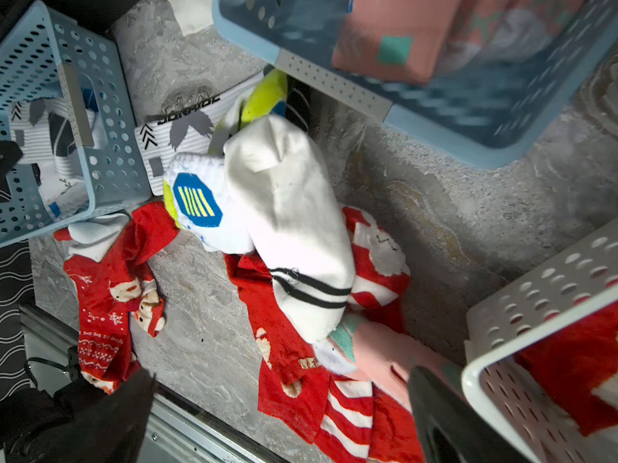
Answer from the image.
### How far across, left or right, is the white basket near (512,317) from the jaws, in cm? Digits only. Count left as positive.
-14.0

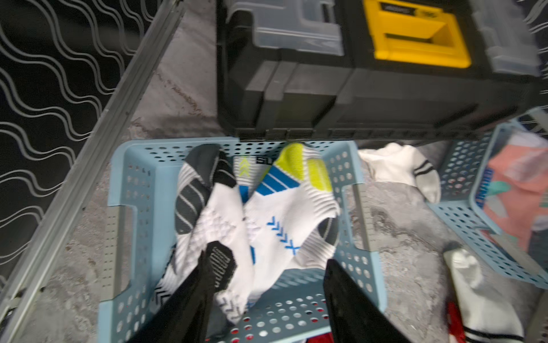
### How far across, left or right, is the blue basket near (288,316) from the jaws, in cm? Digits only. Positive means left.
-2.2

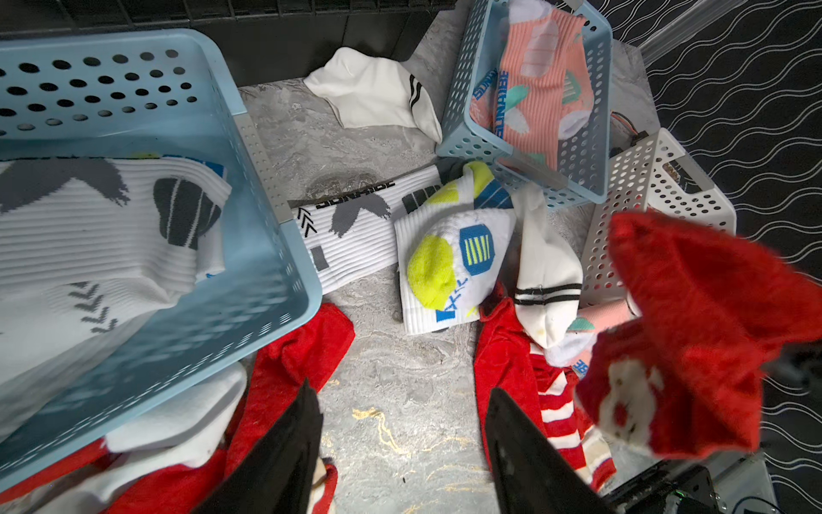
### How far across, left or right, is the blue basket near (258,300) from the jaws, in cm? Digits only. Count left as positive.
+13.1

